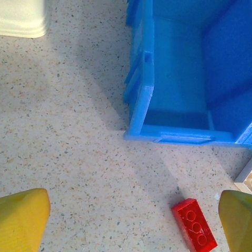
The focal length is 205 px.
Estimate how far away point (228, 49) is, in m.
0.29
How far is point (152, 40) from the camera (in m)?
0.21
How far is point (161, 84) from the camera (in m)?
0.32
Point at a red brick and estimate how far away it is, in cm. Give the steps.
Location: (194, 225)
Endpoints: (182, 233), (206, 221)
Apparent size = √((206 - 182)² + (233 - 221)²) = 27 px
Physical size ≈ 3.5 cm
Depth = focal length · physical size / apparent size = 205 · 3.5 / 27 = 26.6 cm
